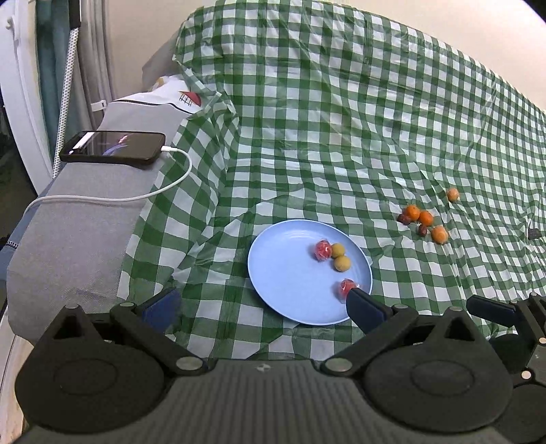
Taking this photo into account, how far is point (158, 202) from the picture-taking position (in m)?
0.316

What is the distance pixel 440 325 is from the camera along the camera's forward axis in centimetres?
7.0

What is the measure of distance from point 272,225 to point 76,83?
0.773 meters

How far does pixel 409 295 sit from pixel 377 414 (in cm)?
41.1

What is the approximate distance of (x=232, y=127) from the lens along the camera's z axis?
598mm

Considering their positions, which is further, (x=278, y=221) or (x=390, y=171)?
(x=390, y=171)

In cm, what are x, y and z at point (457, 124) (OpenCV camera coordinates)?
(63.1, -33.8, 60.4)

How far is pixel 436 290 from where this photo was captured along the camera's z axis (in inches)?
15.15

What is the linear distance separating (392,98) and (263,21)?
42.2 centimetres

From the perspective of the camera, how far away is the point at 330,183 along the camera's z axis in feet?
1.870

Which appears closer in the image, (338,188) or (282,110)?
(338,188)

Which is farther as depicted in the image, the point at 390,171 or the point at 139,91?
the point at 139,91

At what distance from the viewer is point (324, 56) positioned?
0.555 metres

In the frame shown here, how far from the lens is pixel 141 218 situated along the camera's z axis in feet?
0.915

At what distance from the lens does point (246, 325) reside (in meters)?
0.320

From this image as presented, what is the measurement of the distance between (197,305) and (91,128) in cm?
77.4

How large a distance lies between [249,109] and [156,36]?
520 millimetres

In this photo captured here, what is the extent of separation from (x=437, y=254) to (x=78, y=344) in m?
0.577

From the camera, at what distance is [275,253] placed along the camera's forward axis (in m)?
0.409

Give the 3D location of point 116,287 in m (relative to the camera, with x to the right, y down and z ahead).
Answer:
(-0.138, 0.055, 0.204)

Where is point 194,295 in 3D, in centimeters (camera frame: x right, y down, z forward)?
(-10.2, 9.7, 34.7)

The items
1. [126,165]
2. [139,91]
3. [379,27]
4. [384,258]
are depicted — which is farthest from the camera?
[139,91]

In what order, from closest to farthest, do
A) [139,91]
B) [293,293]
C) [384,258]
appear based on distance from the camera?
[293,293], [384,258], [139,91]
